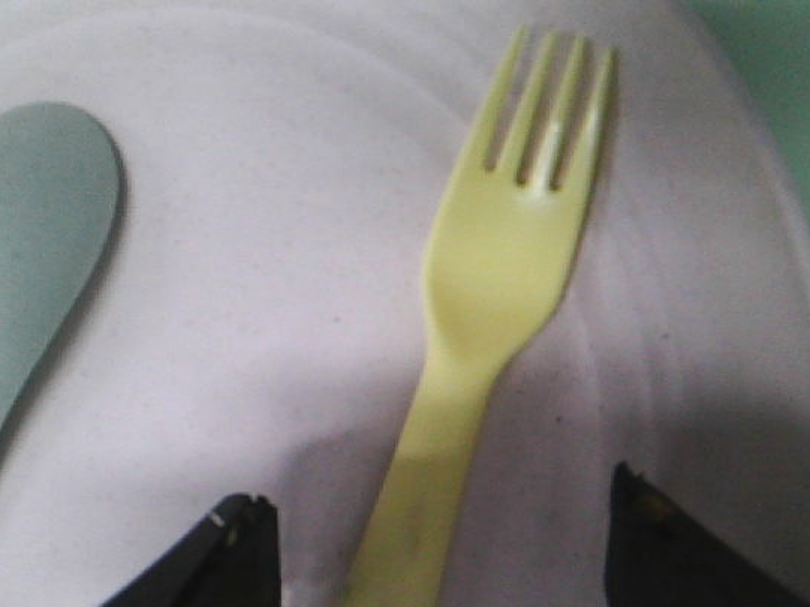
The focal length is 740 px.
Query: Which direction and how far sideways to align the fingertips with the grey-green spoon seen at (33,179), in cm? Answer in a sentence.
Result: Laterally, the grey-green spoon seen at (33,179) lies away from the gripper tips by 7.2 cm left.
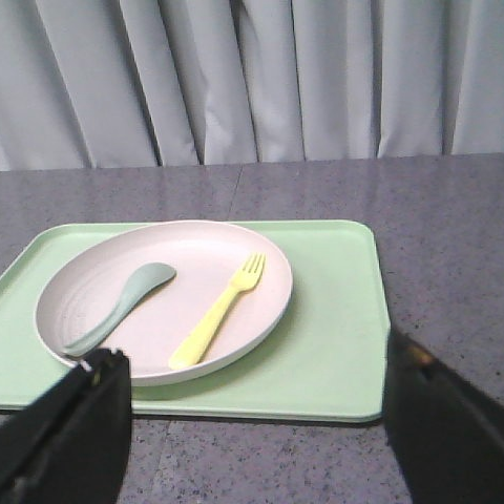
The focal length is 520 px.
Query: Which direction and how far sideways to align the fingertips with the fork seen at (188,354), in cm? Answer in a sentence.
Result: Laterally, the fork seen at (188,354) lies away from the gripper tips by 4.8 cm left.
